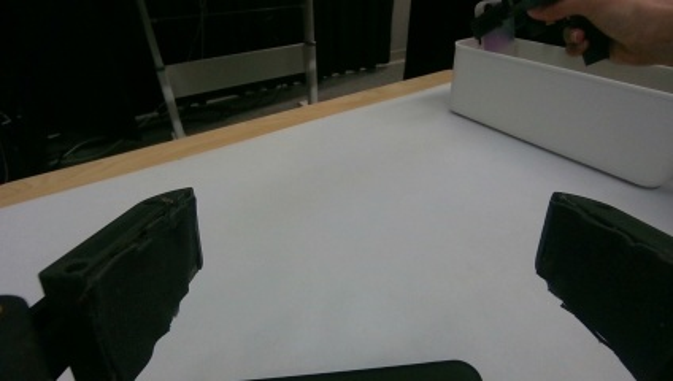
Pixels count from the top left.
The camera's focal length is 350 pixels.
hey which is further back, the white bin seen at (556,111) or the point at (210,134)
the point at (210,134)
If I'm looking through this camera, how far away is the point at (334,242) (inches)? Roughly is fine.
approx. 11in
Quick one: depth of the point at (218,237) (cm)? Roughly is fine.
approx. 29cm
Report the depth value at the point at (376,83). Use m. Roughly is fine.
approx. 2.46m
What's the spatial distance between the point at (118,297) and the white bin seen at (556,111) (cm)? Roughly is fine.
approx. 44cm
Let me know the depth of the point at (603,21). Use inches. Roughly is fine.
approx. 14in
